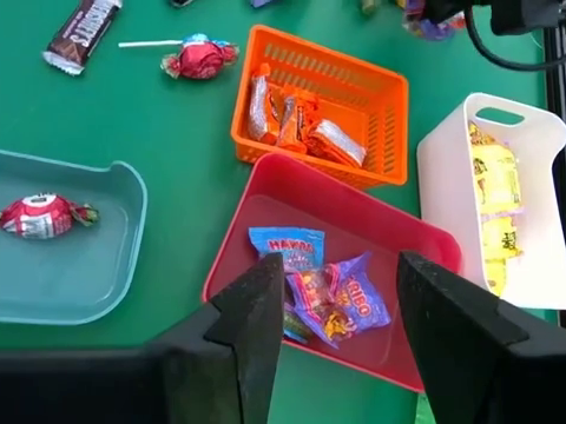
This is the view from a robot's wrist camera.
Need the left-right offset of the single red sweet wrt the fingertips. Use a full sentence.
The sideways correction needed to align the end effector with the single red sweet is 18.5 cm left.
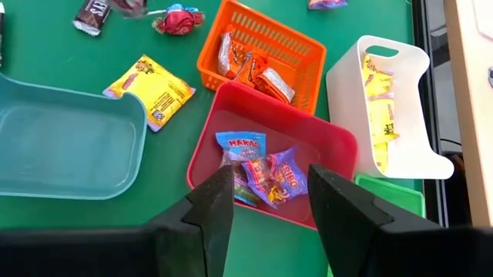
Need the left-right offset of the red bin at (338, 138) wrt the fingertips. Use a full sentence.
The sideways correction needed to align the end effector with the red bin at (338, 138) is 10.9 cm right.
